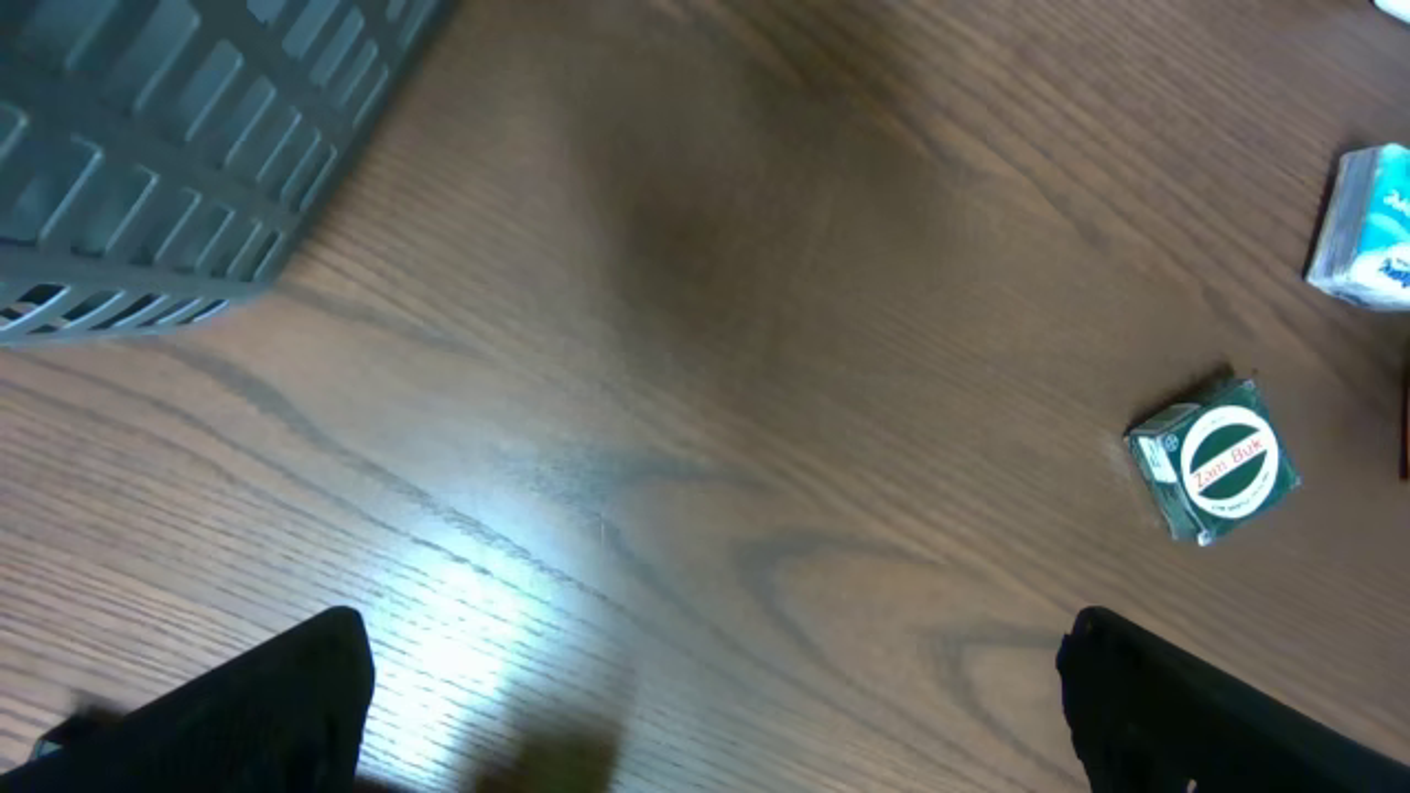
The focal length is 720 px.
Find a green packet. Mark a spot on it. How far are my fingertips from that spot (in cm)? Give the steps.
Where the fingertips would meet: at (703, 651), depth: about 9.5 cm
Green packet: at (1206, 448), depth: about 35.0 cm
Ahead = object depth - fingertip depth = 35.0 - 9.5 = 25.5 cm
Right of the fingertips: about 24.6 cm
Down from the fingertips: about -0.9 cm
Distance = sqrt(ahead^2 + right^2 + down^2) = sqrt(25.5^2 + 24.6^2 + (-0.9)^2) = 35.4 cm
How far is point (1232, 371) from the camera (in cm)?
37.9
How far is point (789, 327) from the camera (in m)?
0.342
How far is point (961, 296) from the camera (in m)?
0.355
